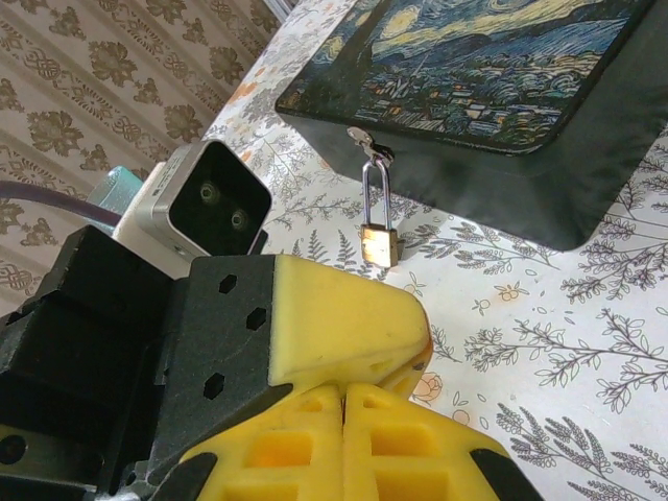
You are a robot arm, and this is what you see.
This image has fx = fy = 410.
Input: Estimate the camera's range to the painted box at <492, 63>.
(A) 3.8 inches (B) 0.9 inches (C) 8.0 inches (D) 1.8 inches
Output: (C)
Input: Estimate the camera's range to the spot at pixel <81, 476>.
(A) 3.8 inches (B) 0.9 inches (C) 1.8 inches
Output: (A)
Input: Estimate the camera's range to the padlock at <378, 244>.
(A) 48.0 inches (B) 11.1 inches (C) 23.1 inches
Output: (B)
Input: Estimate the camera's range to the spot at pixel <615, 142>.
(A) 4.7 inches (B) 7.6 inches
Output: (B)
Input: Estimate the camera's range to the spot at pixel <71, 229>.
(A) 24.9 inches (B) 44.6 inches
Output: (A)
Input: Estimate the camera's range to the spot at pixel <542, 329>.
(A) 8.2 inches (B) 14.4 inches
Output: (A)
